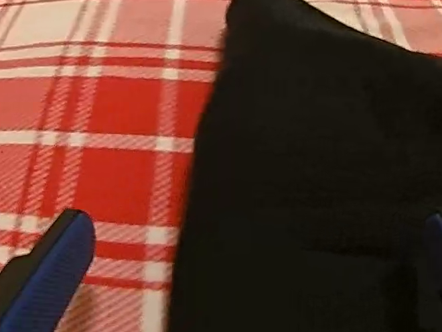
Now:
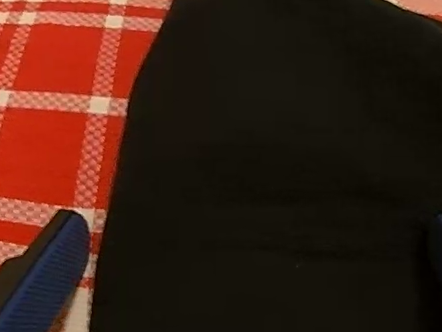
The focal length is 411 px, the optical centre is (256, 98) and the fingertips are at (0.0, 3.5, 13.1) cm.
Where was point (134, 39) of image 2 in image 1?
[189, 88]
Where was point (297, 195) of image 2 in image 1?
[332, 209]
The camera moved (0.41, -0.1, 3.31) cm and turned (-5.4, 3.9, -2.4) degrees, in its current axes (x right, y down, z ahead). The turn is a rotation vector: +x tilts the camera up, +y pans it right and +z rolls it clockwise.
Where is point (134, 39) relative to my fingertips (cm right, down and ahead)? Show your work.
In image 1: (189, 88)
Lens distortion: too large to triangulate
Estimated depth ≈ 15.8 cm
Right of the camera ≈ -4.9 cm
Down from the camera ≈ -2.4 cm
Offset = (right, down, depth) − fingertips = (-4.9, -2.4, 15.8) − (0.0, 3.5, 13.1) = (-4.9, -5.9, 2.7) cm
Between the fingers? no
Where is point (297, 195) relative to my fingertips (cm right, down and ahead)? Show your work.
In image 1: (332, 209)
Lens distortion: too large to triangulate
Estimated depth ≈ 10.9 cm
Right of the camera = (x − centre x) × depth ÷ focal length = (297 − 256) × 10.9 ÷ 411 = 1.1 cm
Down from the camera = (y − centre y) × depth ÷ focal length = (195 − 98) × 10.9 ÷ 411 = 2.6 cm
Offset = (right, down, depth) − fingertips = (1.1, 2.6, 10.9) − (0.0, 3.5, 13.1) = (1.1, -0.9, -2.2) cm
Between the fingers? maybe
